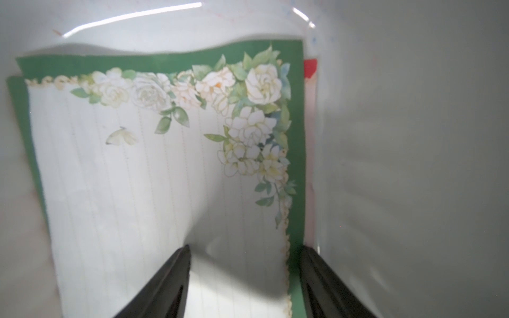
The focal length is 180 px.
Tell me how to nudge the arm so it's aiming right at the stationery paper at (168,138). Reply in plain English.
Slide 3.7 cm left and 5.8 cm up.
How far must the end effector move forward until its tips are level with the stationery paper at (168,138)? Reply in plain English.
Approximately 1.4 cm.
